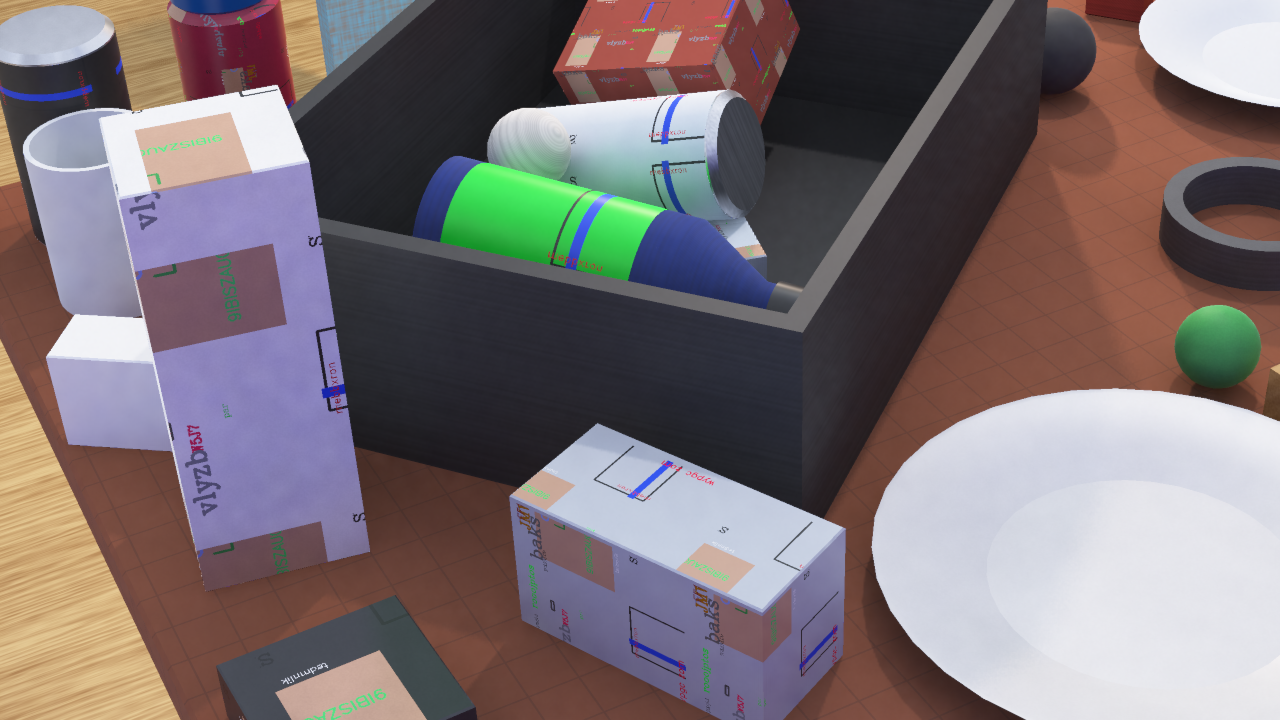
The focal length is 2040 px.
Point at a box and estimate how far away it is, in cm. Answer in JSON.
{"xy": [677, 49], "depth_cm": 108.7}
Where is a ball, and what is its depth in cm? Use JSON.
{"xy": [530, 143], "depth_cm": 101.7}
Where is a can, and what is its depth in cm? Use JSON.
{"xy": [669, 151], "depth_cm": 102.5}
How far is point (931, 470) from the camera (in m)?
0.909
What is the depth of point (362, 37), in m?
2.867
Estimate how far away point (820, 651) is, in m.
0.818
